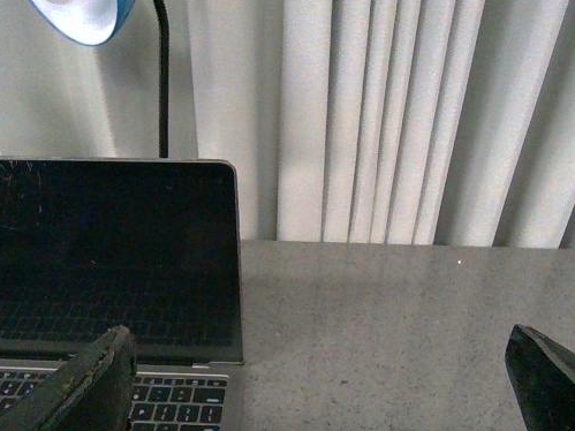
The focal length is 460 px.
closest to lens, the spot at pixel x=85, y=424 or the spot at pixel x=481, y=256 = the spot at pixel x=85, y=424
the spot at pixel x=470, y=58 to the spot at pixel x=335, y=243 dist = 28 centimeters
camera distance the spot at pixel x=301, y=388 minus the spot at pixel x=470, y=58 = -10 centimeters
